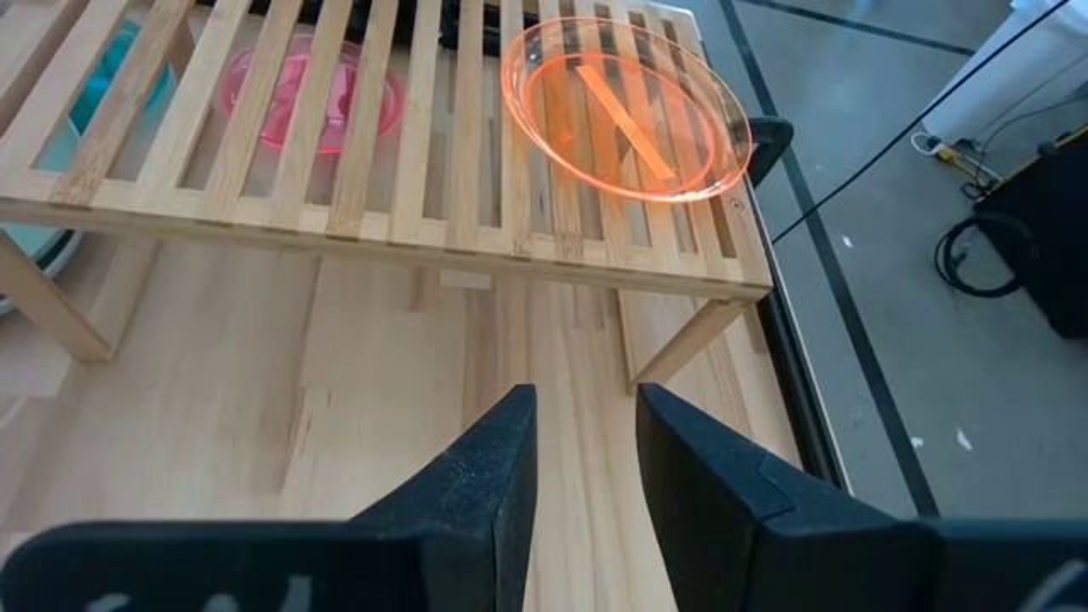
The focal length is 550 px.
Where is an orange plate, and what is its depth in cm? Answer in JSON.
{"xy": [629, 111], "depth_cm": 32.5}
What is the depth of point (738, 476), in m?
0.068
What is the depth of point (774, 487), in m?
0.065
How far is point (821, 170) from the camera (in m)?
2.079
